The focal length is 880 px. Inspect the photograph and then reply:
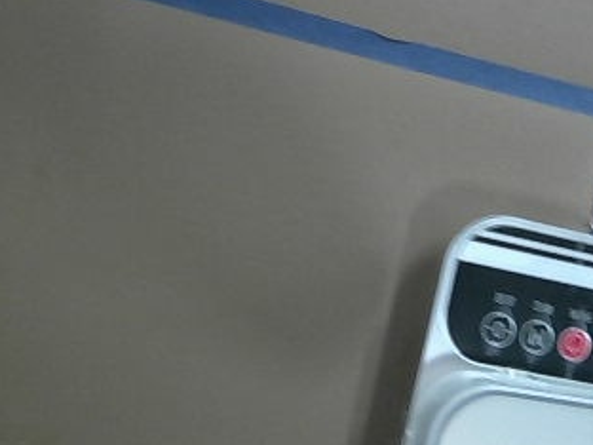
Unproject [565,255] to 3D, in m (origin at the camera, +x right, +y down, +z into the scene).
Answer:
(0.086, 0.011, 0.276)

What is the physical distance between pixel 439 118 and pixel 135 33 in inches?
4.05

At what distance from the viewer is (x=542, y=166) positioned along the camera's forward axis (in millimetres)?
305

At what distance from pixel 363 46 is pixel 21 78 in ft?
0.355

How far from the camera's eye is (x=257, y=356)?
0.294m

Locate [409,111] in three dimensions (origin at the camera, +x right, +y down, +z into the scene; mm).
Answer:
(38, -38, 299)

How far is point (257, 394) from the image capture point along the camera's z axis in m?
0.294

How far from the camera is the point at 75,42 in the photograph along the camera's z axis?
0.938 feet

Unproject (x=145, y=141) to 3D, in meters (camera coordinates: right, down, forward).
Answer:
(-0.048, -0.026, 0.289)

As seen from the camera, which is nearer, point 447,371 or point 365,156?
point 447,371

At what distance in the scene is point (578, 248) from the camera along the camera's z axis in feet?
0.909

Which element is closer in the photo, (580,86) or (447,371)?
(447,371)

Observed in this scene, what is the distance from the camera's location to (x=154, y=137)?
0.289 meters

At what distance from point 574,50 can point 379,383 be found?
0.444 ft

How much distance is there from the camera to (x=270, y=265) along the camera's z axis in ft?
0.965

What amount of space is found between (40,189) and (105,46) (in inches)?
1.93

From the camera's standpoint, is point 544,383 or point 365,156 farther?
point 365,156

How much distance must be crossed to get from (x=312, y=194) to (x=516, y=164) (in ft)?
0.238

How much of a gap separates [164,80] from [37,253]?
0.221 feet

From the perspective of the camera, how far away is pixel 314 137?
0.295 metres

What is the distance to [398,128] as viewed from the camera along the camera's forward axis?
0.980 feet
